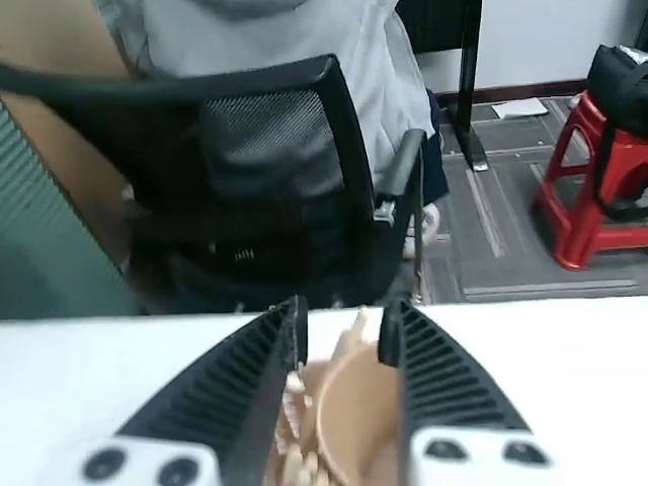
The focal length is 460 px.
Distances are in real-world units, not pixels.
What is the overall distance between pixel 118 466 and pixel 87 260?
1204mm

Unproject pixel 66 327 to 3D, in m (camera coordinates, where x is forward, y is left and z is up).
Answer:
(0.491, 0.287, -0.090)

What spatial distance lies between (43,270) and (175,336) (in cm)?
70.5

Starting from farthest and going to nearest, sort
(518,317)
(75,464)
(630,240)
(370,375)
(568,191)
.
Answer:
1. (568,191)
2. (630,240)
3. (518,317)
4. (370,375)
5. (75,464)

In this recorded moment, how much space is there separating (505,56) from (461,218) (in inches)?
35.21

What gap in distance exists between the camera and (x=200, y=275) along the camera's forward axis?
91.3 centimetres

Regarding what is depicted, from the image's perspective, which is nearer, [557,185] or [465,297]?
[465,297]

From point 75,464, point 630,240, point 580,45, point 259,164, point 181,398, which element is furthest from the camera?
point 580,45

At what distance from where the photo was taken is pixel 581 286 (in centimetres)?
132.9

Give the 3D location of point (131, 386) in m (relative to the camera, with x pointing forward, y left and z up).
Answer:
(0.429, 0.190, -0.134)

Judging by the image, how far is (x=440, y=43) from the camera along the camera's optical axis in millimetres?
1664

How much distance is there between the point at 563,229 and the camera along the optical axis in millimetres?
1383

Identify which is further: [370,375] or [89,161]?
[89,161]

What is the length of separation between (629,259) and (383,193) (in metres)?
1.016

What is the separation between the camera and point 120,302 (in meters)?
1.225

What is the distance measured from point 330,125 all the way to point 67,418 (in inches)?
16.39

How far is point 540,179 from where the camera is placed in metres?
1.693

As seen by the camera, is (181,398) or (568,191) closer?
(181,398)

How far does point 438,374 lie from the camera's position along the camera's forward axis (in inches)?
3.84

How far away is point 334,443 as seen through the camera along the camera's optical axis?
0.194 meters

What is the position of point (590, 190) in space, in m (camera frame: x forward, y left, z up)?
(1.259, -0.704, 0.144)

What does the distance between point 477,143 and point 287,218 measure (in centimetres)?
129.2

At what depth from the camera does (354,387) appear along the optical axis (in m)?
0.220
